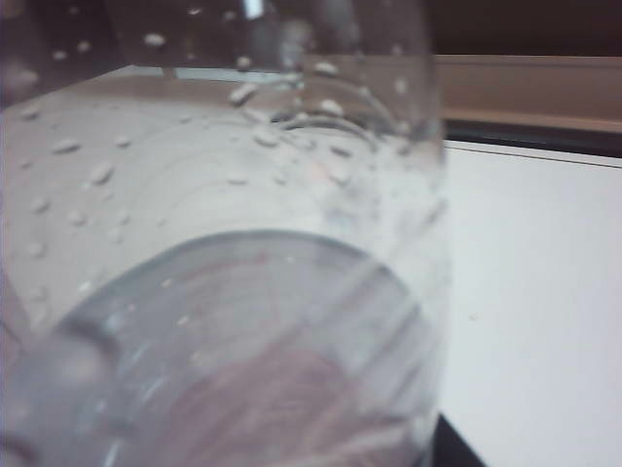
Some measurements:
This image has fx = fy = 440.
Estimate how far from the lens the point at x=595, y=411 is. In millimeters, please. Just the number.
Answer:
178
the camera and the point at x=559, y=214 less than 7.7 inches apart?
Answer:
No
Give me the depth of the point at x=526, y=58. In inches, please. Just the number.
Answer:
17.1
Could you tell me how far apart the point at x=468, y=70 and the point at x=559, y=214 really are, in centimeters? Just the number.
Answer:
23.5
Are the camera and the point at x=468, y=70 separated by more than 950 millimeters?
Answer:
No
